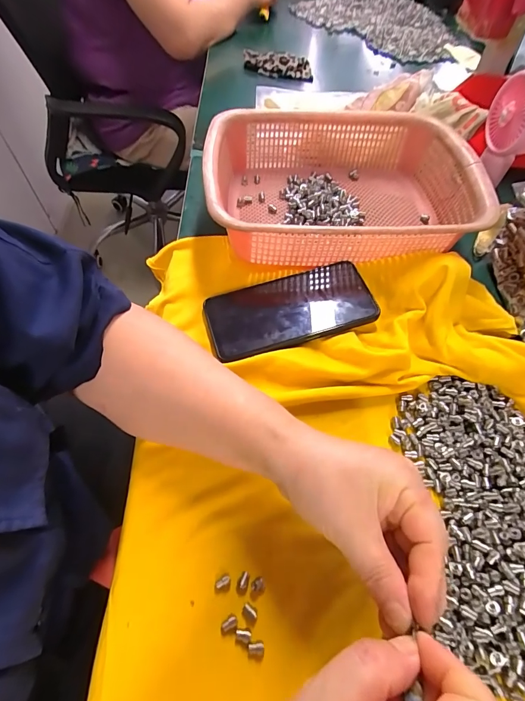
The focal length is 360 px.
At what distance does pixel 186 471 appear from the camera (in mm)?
281

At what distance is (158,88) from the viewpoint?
91.1cm

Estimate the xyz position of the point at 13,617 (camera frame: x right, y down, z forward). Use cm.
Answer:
(-13.2, 14.2, 19.1)

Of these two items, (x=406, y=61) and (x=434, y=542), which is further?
(x=406, y=61)

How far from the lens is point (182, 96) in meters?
0.945

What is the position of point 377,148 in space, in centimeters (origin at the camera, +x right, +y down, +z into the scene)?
(15.1, -26.5, 47.2)

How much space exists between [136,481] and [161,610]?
0.284 feet

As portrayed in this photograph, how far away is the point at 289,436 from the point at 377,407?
13.7 centimetres

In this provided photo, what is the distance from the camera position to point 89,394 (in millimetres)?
274

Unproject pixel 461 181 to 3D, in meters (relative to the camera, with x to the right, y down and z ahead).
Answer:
(0.222, -0.188, 0.400)

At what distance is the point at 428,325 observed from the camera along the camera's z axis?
339 millimetres

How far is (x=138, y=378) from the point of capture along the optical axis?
0.254 metres

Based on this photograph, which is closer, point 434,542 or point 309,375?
point 434,542

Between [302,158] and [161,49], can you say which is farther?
[161,49]

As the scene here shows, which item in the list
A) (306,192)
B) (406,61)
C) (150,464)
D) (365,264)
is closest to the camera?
(150,464)

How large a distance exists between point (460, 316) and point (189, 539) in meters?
0.329

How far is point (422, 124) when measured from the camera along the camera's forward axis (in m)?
0.440

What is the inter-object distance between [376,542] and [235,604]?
118 millimetres

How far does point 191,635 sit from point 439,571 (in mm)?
161

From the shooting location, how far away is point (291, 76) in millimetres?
672

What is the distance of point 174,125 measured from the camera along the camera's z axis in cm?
87.0

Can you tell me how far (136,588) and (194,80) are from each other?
1.047 metres

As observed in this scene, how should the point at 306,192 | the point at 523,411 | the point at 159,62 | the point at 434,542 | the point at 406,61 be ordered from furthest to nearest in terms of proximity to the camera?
the point at 159,62 → the point at 406,61 → the point at 306,192 → the point at 523,411 → the point at 434,542
